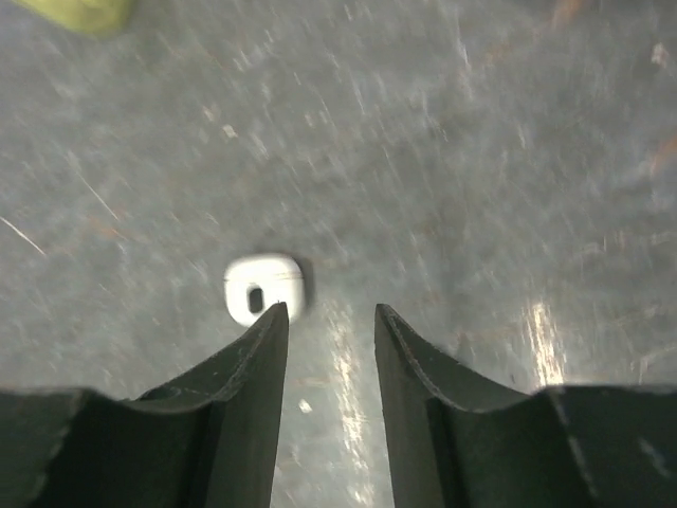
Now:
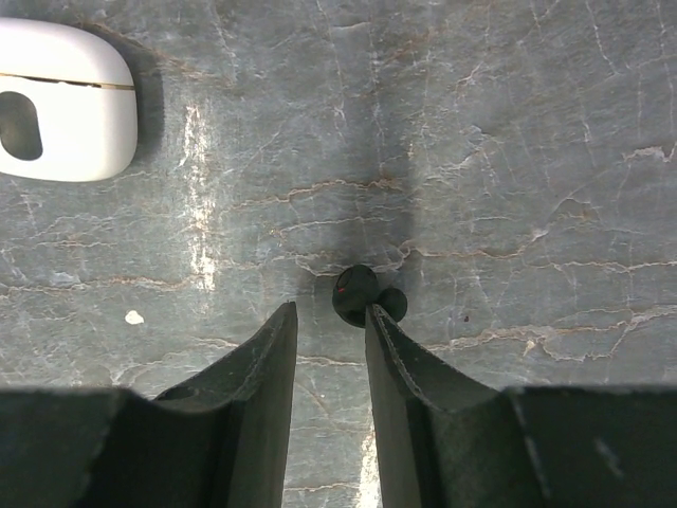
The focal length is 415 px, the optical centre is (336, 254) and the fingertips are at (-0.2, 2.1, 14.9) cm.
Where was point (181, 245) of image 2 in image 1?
[329, 356]
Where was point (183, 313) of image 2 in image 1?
[333, 400]
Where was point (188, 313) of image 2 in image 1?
[336, 400]
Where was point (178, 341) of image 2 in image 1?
[330, 419]
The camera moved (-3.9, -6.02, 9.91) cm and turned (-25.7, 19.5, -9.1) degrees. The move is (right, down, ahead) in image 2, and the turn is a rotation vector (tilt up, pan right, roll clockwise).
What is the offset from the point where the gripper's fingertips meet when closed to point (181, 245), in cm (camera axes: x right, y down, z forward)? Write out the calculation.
Match in image 1: (329, 356)
Lens distortion: small
Without the rotation = (329, 356) rotated by (25.7, -19.5, 9.1) degrees = (178, 151)
Shift in y = 151 − 245 = -94 px
Pixels from centre = 151 − 254 = -103 px
Depth = (focal length × move down − pixels from centre × move ahead) / shift = (415 × (-6.02) − (-103) × 9.91) / (-94) = (-2498.3 − (-1020.73)) / (-94) = -1477.57 / (-94) = 15.7 cm
Right of the camera = (x − centre x) × depth / focal length = (181 − 336) × 15.7 / 415 = -5.9 cm
Down from the camera = (y − centre y) × depth / focal length = (245 − 254) × 15.7 / 415 = -0.3 cm
From the fingertips = (right, down, depth) − fingertips = (-5.9, -0.3, 15.7) − (-0.2, 2.1, 14.9) = (-5.7, -2.4, 0.8) cm
Is that point where the fingertips would close? no
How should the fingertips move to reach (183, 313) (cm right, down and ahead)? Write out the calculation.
Match in image 1: (333, 400)
Lens distortion: small
Without the rotation = (333, 400) rotated by (25.7, -19.5, 9.1) degrees = (179, 196)
Shift in y = 196 − 313 = -117 px
Pixels from centre = 196 − 254 = -58 px
Depth = (focal length × move down − pixels from centre × move ahead) / shift = (415 × (-6.02) − (-58) × 9.91) / (-117) = (-2498.3 − (-574.78)) / (-117) = -1923.52 / (-117) = 16.4 cm
Right of the camera = (x − centre x) × depth / focal length = (183 − 336) × 16.4 / 415 = -6.0 cm
Down from the camera = (y − centre y) × depth / focal length = (313 − 254) × 16.4 / 415 = 2.3 cm
From the fingertips = (right, down, depth) − fingertips = (-6.0, 2.3, 16.4) − (-0.2, 2.1, 14.9) = (-5.8, 0.2, 1.5) cm
Is that point where the fingertips would close? no
